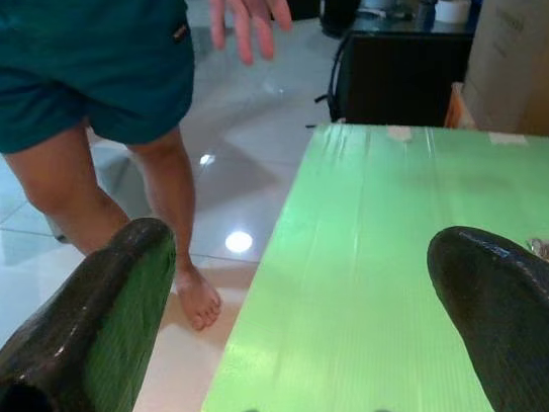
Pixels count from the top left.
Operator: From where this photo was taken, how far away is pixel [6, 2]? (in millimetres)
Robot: ~509 millimetres.
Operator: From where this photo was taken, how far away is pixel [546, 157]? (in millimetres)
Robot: ~510 millimetres.
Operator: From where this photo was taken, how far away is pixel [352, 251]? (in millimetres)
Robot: ~382 millimetres.
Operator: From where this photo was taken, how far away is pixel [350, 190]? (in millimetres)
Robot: ~464 millimetres.
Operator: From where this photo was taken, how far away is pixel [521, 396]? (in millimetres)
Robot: ~70 millimetres.
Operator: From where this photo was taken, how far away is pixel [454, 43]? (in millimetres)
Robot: ~898 millimetres.
